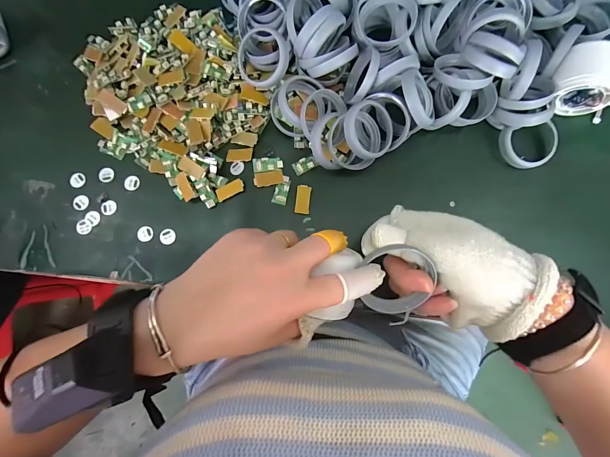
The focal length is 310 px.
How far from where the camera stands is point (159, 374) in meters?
0.196

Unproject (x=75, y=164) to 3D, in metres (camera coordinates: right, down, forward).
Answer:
(-0.270, -0.076, 0.360)

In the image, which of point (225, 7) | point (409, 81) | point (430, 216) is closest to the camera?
point (430, 216)

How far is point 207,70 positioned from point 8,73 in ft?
0.886

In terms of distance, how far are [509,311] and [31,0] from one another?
666 millimetres

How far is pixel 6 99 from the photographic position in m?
0.392

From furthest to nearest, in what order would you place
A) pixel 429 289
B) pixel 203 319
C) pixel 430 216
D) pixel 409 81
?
pixel 409 81
pixel 430 216
pixel 429 289
pixel 203 319

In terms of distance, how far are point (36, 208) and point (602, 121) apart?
0.657m

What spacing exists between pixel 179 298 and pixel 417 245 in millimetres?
174

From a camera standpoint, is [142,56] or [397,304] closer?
[397,304]

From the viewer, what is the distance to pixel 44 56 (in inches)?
15.70

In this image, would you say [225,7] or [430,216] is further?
[225,7]

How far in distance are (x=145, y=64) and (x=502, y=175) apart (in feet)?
1.440

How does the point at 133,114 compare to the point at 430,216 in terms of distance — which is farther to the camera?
the point at 133,114

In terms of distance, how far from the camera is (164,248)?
1.102 feet

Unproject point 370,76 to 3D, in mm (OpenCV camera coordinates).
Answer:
(67, -156, 314)

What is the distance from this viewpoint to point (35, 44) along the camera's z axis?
40.0cm

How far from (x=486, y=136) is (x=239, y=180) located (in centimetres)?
28.5

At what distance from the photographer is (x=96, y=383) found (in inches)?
6.06

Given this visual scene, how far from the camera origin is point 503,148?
33.7 centimetres

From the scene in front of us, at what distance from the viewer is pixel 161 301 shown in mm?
201

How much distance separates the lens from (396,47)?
342mm

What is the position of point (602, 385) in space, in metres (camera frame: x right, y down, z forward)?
(0.210, 0.111, 0.216)
